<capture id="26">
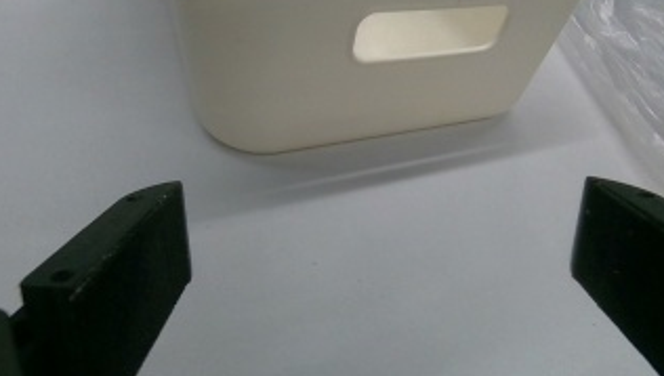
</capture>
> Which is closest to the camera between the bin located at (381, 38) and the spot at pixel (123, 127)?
the spot at pixel (123, 127)
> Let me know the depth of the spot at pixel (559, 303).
0.18 m
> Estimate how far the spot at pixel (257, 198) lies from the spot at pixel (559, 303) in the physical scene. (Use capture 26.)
0.13 m
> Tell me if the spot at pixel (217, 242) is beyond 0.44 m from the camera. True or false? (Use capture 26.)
false
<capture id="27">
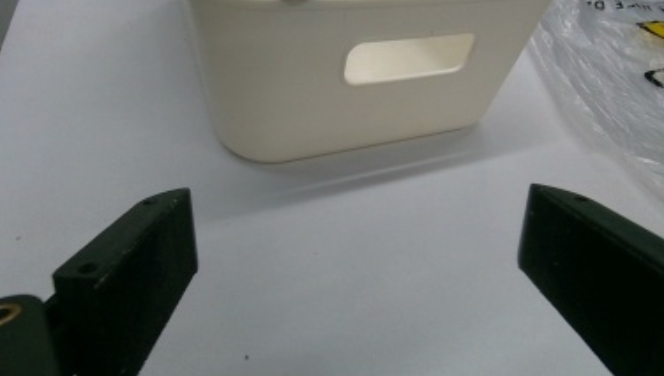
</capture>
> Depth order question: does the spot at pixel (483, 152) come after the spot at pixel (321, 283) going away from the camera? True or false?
true
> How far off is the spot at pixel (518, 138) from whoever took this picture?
0.26 m
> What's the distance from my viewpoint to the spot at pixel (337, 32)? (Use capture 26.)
0.17 m
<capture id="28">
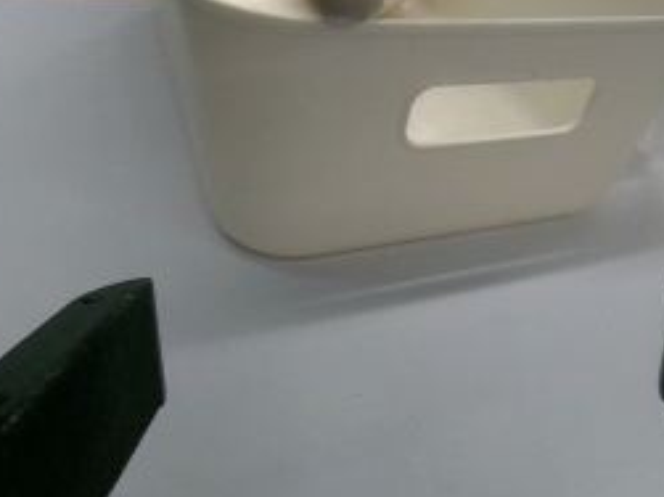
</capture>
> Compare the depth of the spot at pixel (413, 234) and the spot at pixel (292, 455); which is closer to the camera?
the spot at pixel (292, 455)
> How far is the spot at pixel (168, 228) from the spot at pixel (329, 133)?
0.08 m
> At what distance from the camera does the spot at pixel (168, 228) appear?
0.23 m
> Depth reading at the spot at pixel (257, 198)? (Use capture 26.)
0.20 m
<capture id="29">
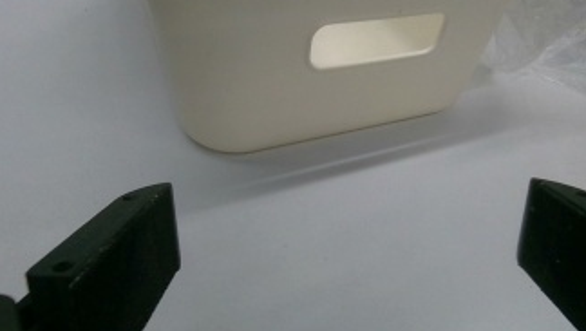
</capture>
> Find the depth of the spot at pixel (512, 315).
0.16 m
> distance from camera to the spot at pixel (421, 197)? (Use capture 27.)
0.21 m
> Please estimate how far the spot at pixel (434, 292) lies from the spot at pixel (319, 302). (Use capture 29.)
0.05 m
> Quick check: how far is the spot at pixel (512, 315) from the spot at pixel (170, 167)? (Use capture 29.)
0.17 m
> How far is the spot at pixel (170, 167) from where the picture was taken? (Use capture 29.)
0.21 m
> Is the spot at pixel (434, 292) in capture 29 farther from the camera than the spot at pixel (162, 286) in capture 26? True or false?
true
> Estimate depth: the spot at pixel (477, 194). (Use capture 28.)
0.22 m
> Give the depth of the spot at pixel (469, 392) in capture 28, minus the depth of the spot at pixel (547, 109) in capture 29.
-0.08 m
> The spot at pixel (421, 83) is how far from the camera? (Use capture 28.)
0.17 m
